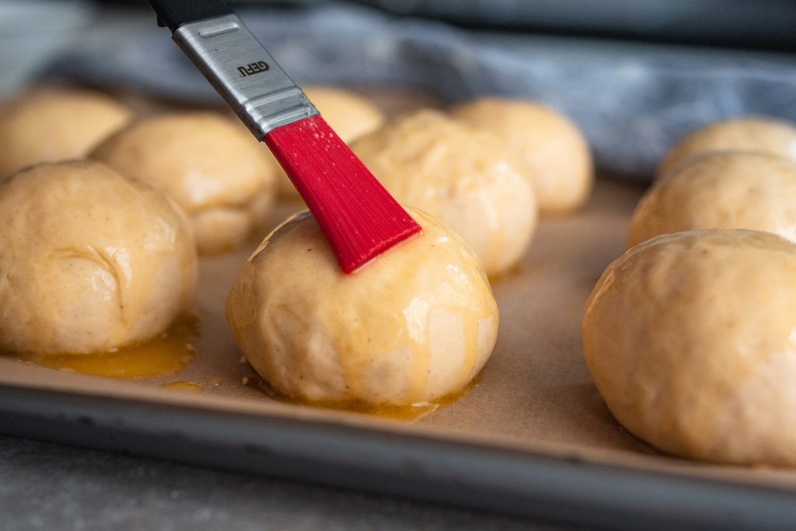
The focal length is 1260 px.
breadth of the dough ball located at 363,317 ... 7.2 centimetres
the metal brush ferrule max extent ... 3.9 centimetres
